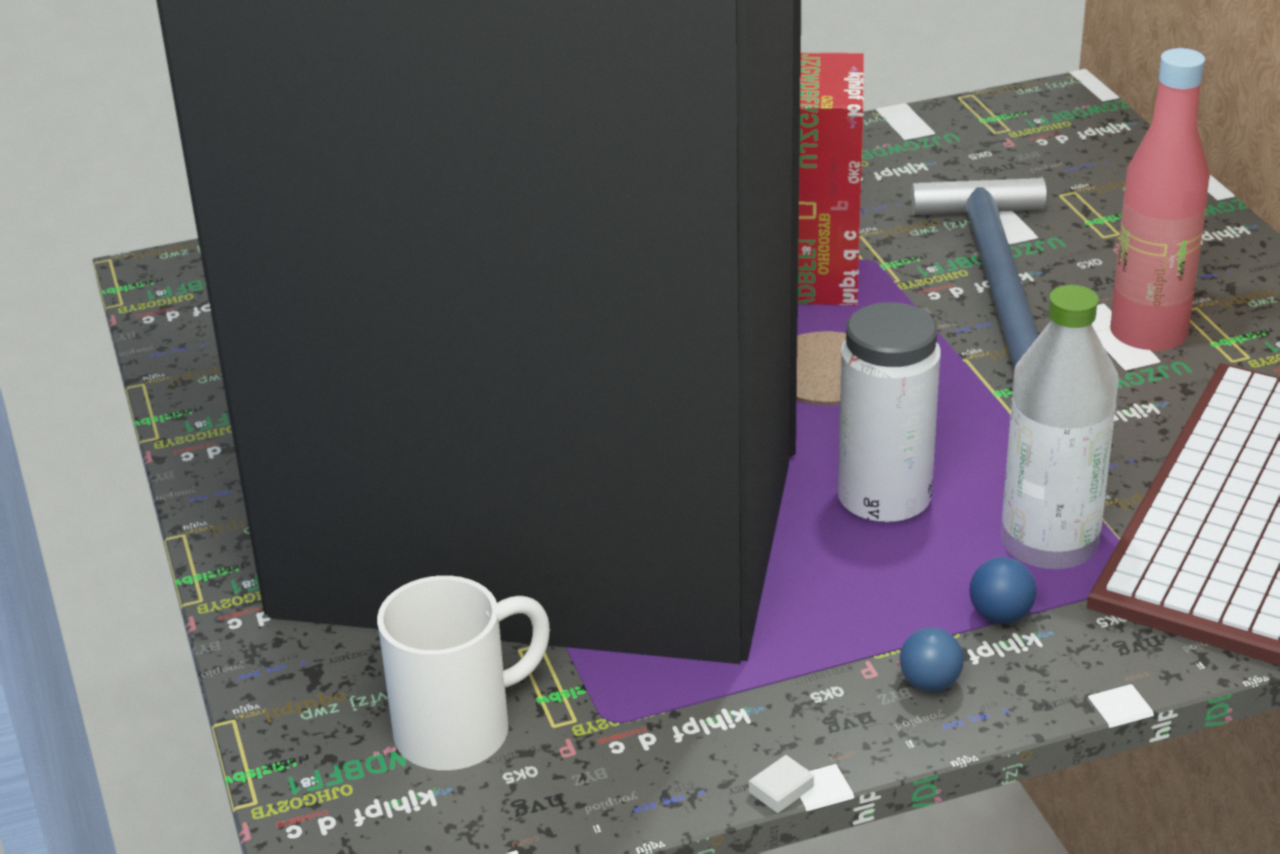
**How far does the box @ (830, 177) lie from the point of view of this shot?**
164 cm

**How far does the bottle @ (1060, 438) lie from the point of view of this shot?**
137 cm

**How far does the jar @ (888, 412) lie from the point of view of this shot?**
141 cm

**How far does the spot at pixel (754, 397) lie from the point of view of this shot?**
128 cm

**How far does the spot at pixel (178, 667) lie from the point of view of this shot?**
279 cm

